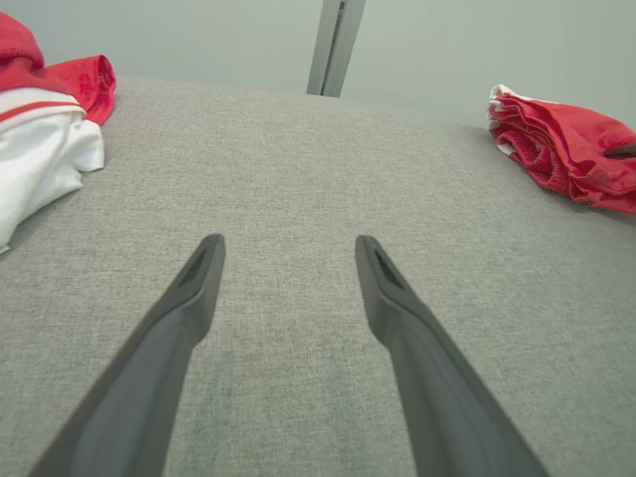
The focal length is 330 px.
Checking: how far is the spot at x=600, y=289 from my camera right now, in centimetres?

Somewhere near 22.9 centimetres.

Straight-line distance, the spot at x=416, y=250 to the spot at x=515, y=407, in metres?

Somewhere around 0.093 metres.

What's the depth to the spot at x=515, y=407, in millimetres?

I'd say 160 millimetres.

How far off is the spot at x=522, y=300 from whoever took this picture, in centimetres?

I'd estimate 20.4 centimetres.

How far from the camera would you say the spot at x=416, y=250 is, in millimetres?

It's roughly 211 millimetres from the lens.

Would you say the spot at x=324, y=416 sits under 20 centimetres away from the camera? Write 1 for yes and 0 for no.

1

